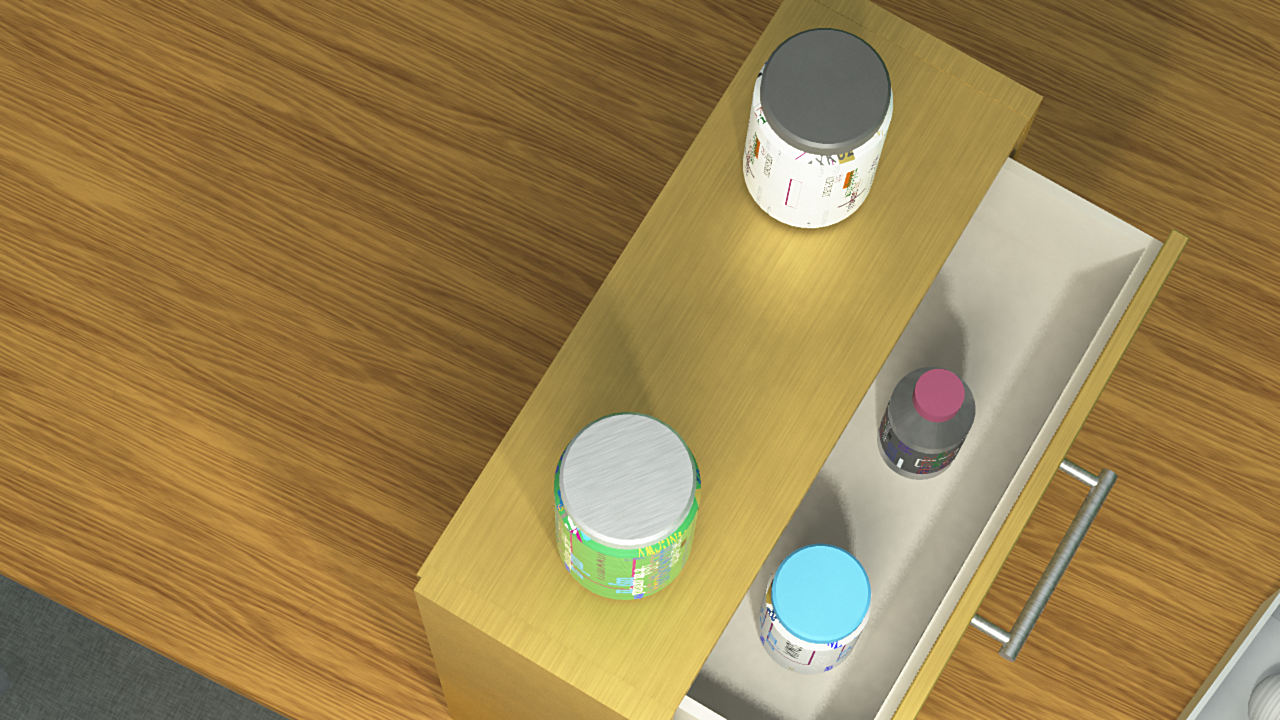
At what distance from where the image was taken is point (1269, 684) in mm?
1921

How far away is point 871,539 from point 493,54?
61.5cm

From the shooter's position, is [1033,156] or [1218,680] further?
[1033,156]

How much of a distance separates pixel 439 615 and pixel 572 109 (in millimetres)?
647

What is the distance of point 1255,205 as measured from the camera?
2081 millimetres

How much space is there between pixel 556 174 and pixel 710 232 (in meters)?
0.505

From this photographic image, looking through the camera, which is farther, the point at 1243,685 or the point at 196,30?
the point at 196,30

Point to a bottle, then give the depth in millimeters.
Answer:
(925,423), 1607 millimeters

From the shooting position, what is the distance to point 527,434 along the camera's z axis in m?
1.549

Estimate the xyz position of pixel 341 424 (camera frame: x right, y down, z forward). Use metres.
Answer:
(-0.227, 0.049, 2.013)

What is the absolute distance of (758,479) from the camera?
1.544 meters

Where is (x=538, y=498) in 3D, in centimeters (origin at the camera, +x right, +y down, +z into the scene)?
(-5.9, 8.0, 153.8)

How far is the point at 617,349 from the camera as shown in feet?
5.135

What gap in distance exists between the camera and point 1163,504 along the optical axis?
200.8cm

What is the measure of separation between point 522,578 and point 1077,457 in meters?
0.638

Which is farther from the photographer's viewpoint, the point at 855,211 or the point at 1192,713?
the point at 1192,713

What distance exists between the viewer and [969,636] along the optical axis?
197.5 cm

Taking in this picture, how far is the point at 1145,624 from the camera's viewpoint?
1.981m
